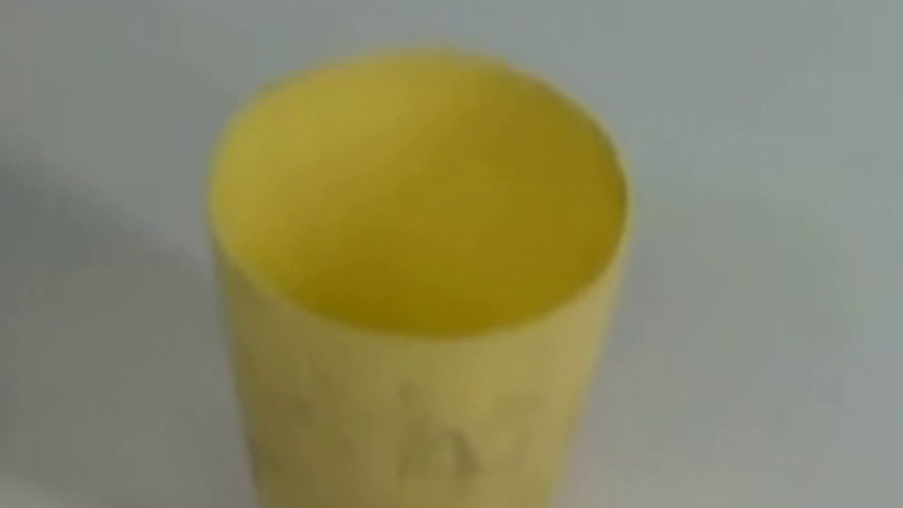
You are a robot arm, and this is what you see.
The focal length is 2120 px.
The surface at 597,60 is 0.0 cm above the table.
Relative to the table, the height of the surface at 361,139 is 7.2 cm.
